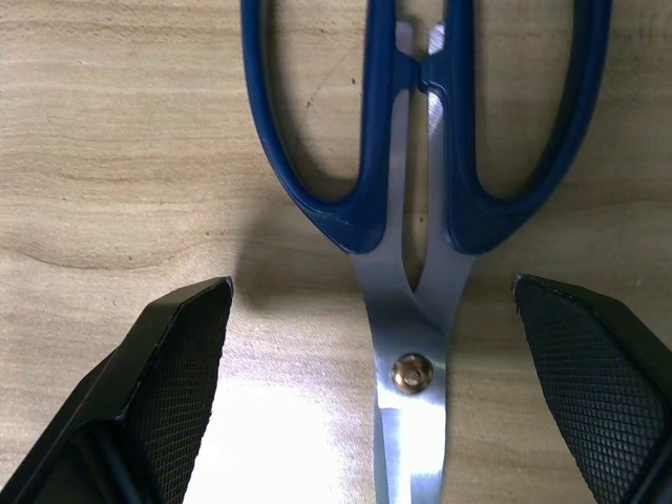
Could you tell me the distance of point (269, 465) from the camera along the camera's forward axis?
0.384 feet

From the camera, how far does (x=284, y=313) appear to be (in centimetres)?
11.2

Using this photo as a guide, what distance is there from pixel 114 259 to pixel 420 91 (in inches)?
3.67

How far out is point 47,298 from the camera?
0.117m

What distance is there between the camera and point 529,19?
0.331ft

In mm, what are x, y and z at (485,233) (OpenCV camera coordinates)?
(36, -5, 98)

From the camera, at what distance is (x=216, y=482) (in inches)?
4.65

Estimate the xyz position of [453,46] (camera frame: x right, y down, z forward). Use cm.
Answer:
(2.8, -4.9, 9.6)

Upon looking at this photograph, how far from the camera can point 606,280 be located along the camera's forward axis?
0.346 ft

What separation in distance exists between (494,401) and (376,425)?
31mm

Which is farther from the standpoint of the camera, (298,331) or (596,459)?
(298,331)

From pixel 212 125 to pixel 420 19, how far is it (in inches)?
2.33

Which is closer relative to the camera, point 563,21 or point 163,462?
point 163,462

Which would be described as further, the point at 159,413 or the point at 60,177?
the point at 60,177

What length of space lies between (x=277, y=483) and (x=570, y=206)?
0.358 feet

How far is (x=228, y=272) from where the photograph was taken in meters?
0.113

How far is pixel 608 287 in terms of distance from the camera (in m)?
0.106

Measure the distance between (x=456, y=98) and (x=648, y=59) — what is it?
0.048 metres

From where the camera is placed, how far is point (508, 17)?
101 mm

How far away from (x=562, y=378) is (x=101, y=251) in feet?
0.388

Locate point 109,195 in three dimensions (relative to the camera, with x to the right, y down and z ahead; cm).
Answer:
(-6.2, -1.6, 11.4)
